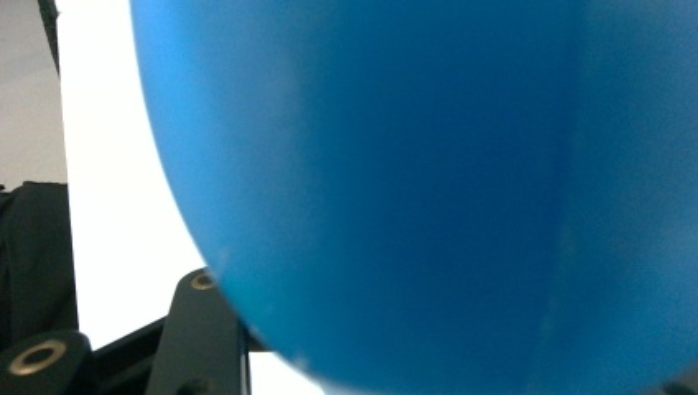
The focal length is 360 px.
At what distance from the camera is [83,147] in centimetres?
21.8

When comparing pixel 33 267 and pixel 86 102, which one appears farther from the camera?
pixel 33 267

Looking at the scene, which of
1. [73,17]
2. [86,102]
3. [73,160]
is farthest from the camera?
[73,17]

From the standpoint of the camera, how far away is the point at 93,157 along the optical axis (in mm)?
214

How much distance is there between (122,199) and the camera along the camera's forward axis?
0.651 feet

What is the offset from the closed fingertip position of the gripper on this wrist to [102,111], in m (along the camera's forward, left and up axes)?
(0.121, 0.170, 0.063)

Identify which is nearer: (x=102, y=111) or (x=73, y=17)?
(x=102, y=111)

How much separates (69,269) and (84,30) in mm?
197

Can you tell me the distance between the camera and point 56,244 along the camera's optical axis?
30.7 cm

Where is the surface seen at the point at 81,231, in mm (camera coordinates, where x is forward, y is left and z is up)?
(189, 142, -18)

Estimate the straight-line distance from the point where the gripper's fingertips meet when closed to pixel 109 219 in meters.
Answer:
0.160

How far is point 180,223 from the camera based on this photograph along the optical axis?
191 millimetres

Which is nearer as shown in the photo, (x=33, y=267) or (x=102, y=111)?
(x=102, y=111)

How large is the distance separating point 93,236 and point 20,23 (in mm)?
1839

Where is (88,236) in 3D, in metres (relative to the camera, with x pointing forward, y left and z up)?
(0.188, 0.137, -0.021)

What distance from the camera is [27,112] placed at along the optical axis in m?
1.169

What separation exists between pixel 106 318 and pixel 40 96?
1466mm

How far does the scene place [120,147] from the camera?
21.8 cm

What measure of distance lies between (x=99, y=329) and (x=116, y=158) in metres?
0.101

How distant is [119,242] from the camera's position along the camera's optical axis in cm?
18.5

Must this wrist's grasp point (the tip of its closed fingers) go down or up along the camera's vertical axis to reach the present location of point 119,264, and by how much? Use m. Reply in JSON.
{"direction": "down", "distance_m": 0.027}

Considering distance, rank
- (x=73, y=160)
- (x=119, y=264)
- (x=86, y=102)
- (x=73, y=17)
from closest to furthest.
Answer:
(x=119, y=264) < (x=73, y=160) < (x=86, y=102) < (x=73, y=17)

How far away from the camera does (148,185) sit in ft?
0.666

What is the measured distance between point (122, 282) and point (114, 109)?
0.123 metres

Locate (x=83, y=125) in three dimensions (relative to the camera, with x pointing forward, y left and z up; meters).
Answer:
(0.227, 0.170, 0.046)

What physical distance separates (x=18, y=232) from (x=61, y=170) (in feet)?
3.078
